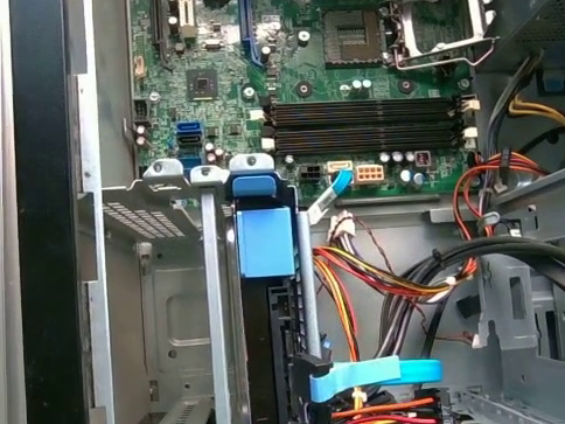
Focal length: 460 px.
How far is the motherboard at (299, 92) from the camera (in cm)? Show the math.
Real size ≈ 24.1 cm
Endpoints: (133, 92), (468, 92)
Apparent size = 468 - 133 = 335 px
Depth = focal length * real size / apparent size = 460 * 24.1 / 335 = 33.1 cm
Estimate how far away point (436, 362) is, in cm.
17.0
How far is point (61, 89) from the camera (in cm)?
16.1
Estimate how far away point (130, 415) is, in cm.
25.6
